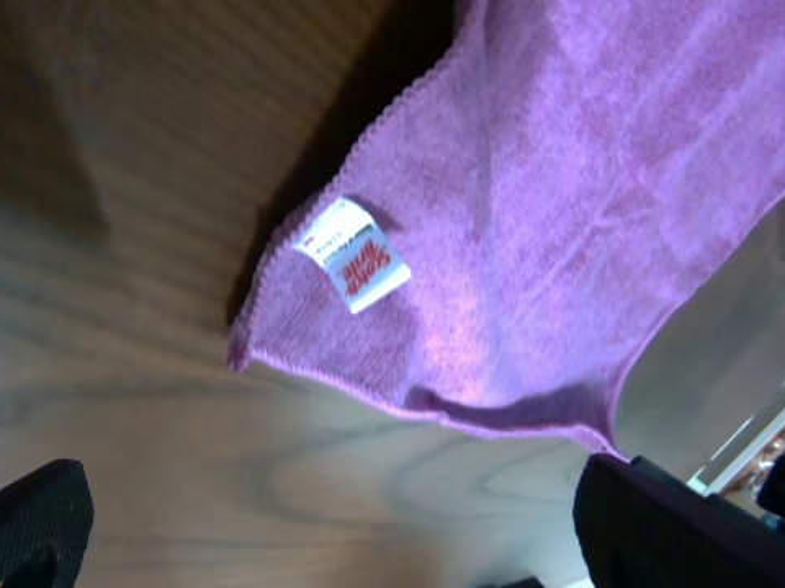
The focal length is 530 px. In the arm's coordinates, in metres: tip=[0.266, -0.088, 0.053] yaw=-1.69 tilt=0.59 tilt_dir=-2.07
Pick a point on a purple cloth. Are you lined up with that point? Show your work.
Purple cloth: at (571, 170)
Going straight down, the gripper lands at: (187, 290)
Offset right in the image: about 0.143 m
Offset up in the image: about 0.004 m
Image right, in the arm's axes = (cos(yaw), sin(yaw)) = (cos(-1.69), sin(-1.69)) = (-0.119, -0.993)
Image up, in the arm's axes = (-sin(yaw), cos(yaw)) = (0.993, -0.119)
Move = offset right * image right + offset up * image up = 0.143 * (-0.119, -0.993) + 0.004 * (0.993, -0.119) = (-0.013, -0.142) m
New position = tip + move = (0.266, -0.088) + (-0.013, -0.142) = (0.253, -0.230) m
Distance to move = sqrt((-0.013)^2 + (-0.142)^2) = 0.143 m
Lined up (within 0.02 m)? 0.143 >= 0.02, so no
